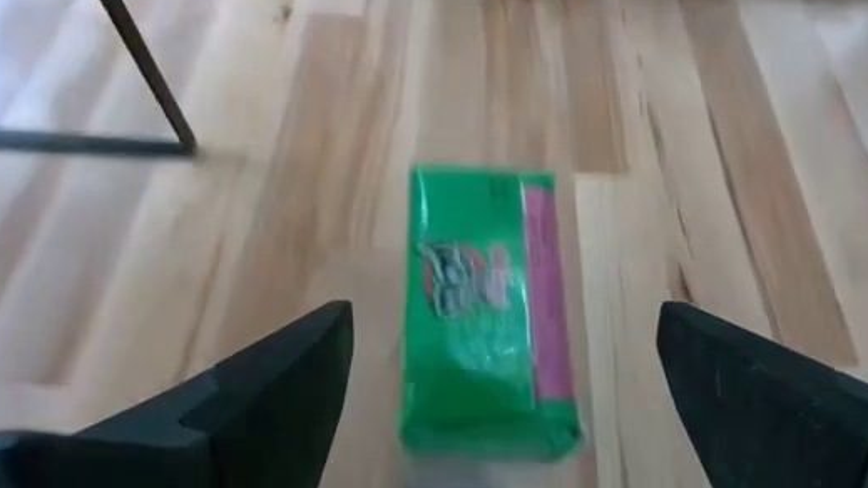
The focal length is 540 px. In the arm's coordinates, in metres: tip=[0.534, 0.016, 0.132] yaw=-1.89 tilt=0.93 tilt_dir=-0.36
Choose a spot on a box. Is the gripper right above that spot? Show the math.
Box: at (485, 313)
Going straight down, the gripper lands at: (505, 354)
Offset right in the image ≈ -0.004 m
Offset up in the image ≈ 0.009 m
Image right, in the arm's axes = (cos(yaw), sin(yaw)) = (cos(-1.89), sin(-1.89)) = (-0.314, -0.949)
Image up, in the arm's axes = (-sin(yaw), cos(yaw)) = (0.949, -0.314)
Move = offset right × image right + offset up × image up = -0.004 × (-0.314, -0.949) + 0.009 × (0.949, -0.314) = (0.010, 0.001) m
Target = tip + move = (0.534, 0.016) + (0.010, 0.001) = (0.544, 0.017) m
Length of the move = √(0.010² + 0.001²) = 0.010 m
Lined up (within 0.02 m)? 0.010 < 0.02, so yes
